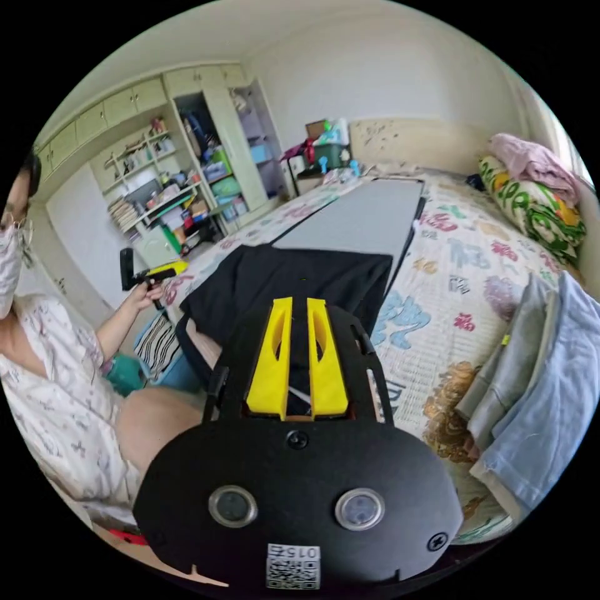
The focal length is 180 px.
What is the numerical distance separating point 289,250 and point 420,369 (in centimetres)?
65.6

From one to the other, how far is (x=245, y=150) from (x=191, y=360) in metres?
3.708

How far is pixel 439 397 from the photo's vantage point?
0.261 m

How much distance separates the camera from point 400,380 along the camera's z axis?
1.059ft

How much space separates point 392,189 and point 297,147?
2014 millimetres

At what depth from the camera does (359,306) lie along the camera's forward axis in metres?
0.442

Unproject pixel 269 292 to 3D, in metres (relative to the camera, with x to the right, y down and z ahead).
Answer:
(-0.105, -0.043, 0.577)

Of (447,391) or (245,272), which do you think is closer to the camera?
(447,391)

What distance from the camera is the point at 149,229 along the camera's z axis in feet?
7.028

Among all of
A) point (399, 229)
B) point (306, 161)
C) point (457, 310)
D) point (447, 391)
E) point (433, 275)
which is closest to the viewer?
point (447, 391)

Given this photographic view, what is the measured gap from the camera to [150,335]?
105.8 centimetres

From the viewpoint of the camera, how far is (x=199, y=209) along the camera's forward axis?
2.566 meters

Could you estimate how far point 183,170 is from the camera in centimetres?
229.2

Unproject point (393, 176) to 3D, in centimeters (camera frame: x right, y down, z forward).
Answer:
(106.7, -148.2, 154.6)

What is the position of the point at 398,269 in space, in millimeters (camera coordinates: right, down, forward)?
(324, -121, 527)

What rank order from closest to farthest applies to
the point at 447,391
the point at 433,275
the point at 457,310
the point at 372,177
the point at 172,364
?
the point at 447,391
the point at 457,310
the point at 433,275
the point at 172,364
the point at 372,177

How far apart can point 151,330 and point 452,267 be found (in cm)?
186.5

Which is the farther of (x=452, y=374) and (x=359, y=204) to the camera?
(x=359, y=204)

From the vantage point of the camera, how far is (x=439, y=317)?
15.14 inches

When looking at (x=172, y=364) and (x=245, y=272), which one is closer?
(x=245, y=272)

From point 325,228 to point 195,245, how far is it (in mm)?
3389

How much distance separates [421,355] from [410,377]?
6.1 cm

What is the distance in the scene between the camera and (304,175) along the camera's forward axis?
2.301 meters
